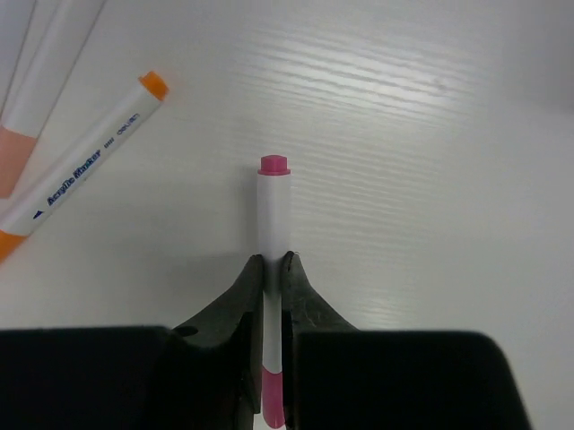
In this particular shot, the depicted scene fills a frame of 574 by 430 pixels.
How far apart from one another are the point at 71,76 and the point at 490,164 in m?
0.19

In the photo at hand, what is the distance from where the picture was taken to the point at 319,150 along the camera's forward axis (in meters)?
0.16

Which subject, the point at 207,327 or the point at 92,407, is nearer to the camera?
the point at 92,407

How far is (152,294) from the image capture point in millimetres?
166

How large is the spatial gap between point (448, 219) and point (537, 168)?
1.99 inches

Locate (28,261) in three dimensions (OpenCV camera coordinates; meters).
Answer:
(-0.117, 0.020, 0.157)

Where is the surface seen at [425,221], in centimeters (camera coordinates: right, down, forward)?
(6.6, 0.2, 17.2)

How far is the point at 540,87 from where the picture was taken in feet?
0.54

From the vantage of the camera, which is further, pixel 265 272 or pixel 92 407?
pixel 265 272

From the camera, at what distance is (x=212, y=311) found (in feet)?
0.29

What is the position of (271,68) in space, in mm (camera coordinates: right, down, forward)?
(-8, -64, 152)

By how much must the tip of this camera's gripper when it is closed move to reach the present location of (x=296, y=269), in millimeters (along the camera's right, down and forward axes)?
(8, -1, -23)

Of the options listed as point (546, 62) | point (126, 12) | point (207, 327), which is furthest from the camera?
point (546, 62)

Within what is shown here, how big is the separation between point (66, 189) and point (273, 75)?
0.10 meters

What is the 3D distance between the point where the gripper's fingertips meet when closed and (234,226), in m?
0.03

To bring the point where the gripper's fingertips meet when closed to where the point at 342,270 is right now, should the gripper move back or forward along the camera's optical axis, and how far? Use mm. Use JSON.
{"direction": "forward", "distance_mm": 24}

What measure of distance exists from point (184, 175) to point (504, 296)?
173 mm

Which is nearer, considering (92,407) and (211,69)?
(92,407)

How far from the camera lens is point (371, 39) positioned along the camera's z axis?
153mm

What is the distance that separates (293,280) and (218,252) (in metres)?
0.06

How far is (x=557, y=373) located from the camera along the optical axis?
0.20 meters

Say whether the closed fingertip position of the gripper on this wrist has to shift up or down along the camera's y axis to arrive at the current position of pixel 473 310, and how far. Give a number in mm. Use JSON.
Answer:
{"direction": "down", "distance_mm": 29}

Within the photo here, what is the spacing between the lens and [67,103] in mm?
147

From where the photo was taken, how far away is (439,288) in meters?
0.18

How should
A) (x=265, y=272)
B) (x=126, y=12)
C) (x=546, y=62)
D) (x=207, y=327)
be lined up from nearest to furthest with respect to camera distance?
(x=207, y=327), (x=265, y=272), (x=126, y=12), (x=546, y=62)

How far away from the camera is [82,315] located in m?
0.17

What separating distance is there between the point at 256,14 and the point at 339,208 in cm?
9.1
